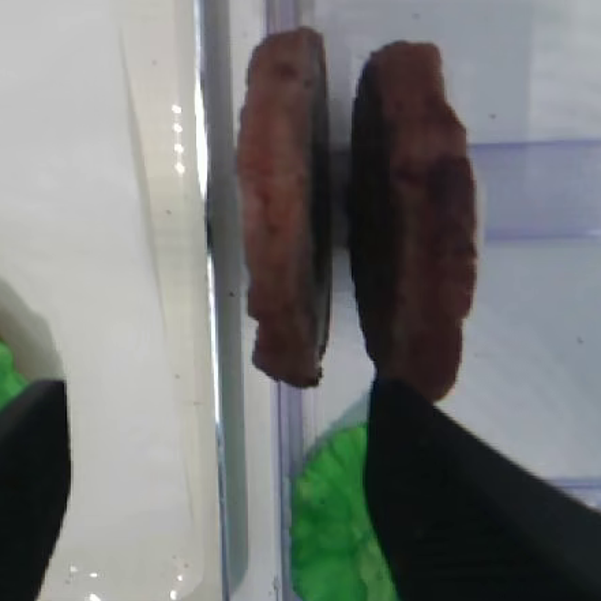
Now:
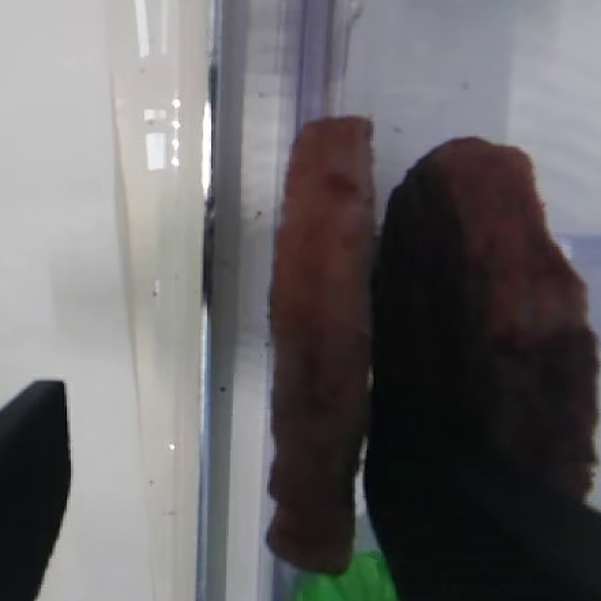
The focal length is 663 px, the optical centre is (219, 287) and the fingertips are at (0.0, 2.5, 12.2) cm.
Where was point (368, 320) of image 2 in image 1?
[307, 167]
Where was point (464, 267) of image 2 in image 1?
[383, 128]
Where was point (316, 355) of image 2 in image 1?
[267, 191]
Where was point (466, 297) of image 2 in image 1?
[383, 150]
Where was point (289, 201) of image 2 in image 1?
[248, 88]
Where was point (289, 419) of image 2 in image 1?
[254, 246]
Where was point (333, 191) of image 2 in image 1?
[278, 76]
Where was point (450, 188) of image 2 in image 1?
[377, 75]
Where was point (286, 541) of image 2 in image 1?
[264, 354]
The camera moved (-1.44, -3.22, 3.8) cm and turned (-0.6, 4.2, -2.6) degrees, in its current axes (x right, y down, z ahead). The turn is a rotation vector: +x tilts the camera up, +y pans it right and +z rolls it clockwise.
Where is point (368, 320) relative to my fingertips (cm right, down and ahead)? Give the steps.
Match in image 1: (307, 167)
Lens distortion: small
With the camera's turn undone = (307, 167) rotated by (0.6, -4.2, 2.6) degrees = (264, 164)
Shift in y = 164 − 320 = -156 px
Pixels from centre = 164 − 287 = -123 px
Depth = (focal length × move down − pixels from centre × move ahead) ÷ shift = (663 × (-3.22) − (-123) × 3.8) ÷ (-156) = (-2134.86 − (-467.4)) ÷ (-156) = -1667.46 ÷ (-156) = 10.7 cm
Right of the camera = (x − centre x) × depth ÷ focal length = (368 − 219) × 10.7 ÷ 663 = 2.4 cm
Down from the camera = (y − centre y) × depth ÷ focal length = (320 − 287) × 10.7 ÷ 663 = 0.5 cm
From the fingertips = (right, down, depth) − fingertips = (2.4, 0.5, 10.7) − (0.0, 2.5, 12.2) = (2.4, -2.0, -1.5) cm
Between the fingers? no
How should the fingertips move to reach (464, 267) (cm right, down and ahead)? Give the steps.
Match in image 1: (383, 128)
Lens distortion: small
With the camera's turn undone = (383, 128) rotated by (0.6, -4.2, 2.6) degrees = (340, 130)
Shift in y = 130 − 267 = -137 px
Pixels from centre = 130 − 287 = -157 px
Depth = (focal length × move down − pixels from centre × move ahead) ÷ shift = (663 × (-3.22) − (-157) × 3.8) ÷ (-137) = (-2134.86 − (-596.6)) ÷ (-137) = -1538.26 ÷ (-137) = 11.2 cm
Right of the camera = (x − centre x) × depth ÷ focal length = (464 − 219) × 11.2 ÷ 663 = 4.1 cm
Down from the camera = (y − centre y) × depth ÷ focal length = (267 − 287) × 11.2 ÷ 663 = -0.3 cm
From the fingertips = (right, down, depth) − fingertips = (4.1, -0.3, 11.2) − (0.0, 2.5, 12.2) = (4.1, -2.8, -1.0) cm
Between the fingers? no
